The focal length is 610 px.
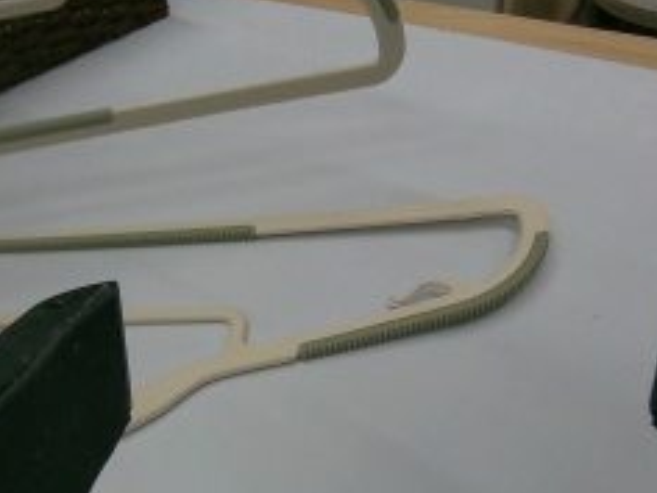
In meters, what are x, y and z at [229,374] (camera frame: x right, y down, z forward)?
(-0.038, 0.049, 0.230)

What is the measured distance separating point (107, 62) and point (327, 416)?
0.368m

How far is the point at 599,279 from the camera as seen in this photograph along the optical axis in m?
0.250

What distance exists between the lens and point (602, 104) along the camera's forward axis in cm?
35.3

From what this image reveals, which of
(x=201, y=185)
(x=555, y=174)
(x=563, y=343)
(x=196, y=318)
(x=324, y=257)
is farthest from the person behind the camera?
(x=201, y=185)

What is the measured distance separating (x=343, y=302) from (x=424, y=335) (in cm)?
3.8

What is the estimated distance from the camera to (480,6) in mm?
1479

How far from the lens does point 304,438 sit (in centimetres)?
20.7

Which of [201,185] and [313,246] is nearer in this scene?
[313,246]

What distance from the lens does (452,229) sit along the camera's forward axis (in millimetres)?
282

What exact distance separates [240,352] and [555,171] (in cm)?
18.5

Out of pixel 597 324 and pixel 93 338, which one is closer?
pixel 93 338

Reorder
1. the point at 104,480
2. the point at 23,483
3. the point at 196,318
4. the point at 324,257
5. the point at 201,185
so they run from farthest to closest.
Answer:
1. the point at 201,185
2. the point at 324,257
3. the point at 196,318
4. the point at 104,480
5. the point at 23,483

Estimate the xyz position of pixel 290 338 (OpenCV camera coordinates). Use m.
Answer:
(-0.015, 0.036, 0.238)

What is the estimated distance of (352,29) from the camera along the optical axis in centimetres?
47.0

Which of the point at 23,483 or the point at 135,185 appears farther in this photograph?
the point at 135,185

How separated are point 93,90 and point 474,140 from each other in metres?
0.270

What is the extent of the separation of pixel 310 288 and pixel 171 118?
157 mm

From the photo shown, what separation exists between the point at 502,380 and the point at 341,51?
30.0cm

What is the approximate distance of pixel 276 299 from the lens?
0.850 feet

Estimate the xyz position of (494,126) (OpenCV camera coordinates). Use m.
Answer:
(0.094, -0.068, 0.346)

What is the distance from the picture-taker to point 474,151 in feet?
1.080

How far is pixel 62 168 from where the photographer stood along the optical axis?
0.357 metres
